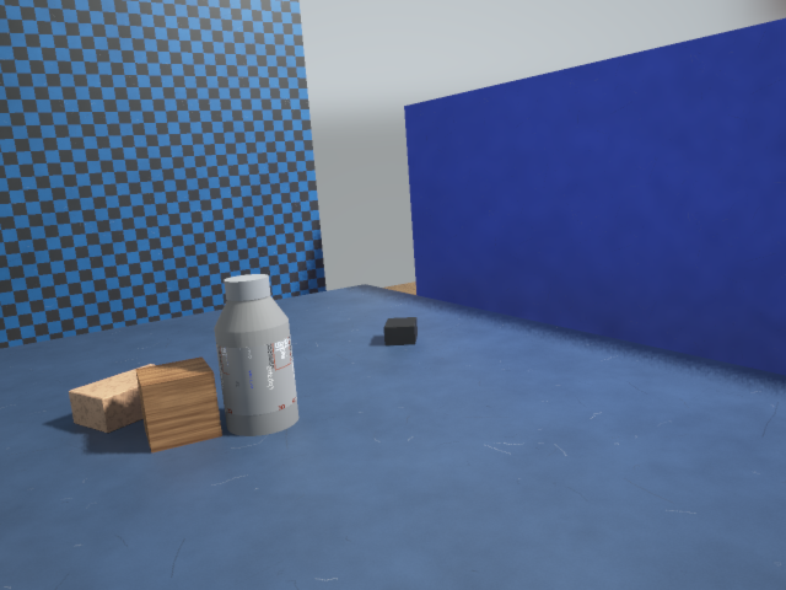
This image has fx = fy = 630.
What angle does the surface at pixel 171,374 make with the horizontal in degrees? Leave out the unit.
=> 1
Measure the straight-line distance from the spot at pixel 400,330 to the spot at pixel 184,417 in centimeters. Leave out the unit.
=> 25
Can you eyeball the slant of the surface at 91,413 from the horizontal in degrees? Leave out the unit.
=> 90
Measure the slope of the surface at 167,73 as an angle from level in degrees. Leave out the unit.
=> 90
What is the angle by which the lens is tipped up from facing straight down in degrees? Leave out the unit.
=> 79
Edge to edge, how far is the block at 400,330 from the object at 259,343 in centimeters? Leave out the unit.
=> 17
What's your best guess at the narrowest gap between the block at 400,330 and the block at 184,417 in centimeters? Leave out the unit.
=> 21
